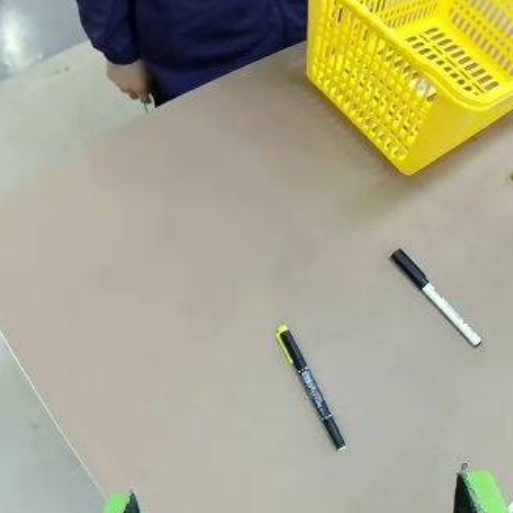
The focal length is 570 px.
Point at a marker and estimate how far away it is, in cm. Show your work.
Pixel: (399, 257)
Opposite edges: (395, 251), (476, 344)
Apparent size = √((476 − 395)² + (344 − 251)²) = 123 px
Physical size ≈ 13.5 cm
Depth = focal length × physical size ÷ apparent size = 570 × 13.5 ÷ 123 = 62.6 cm
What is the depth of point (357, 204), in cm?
62.6
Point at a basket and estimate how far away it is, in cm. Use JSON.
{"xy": [435, 35], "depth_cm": 74.1}
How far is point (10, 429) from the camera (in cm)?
132.2
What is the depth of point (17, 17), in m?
1.80
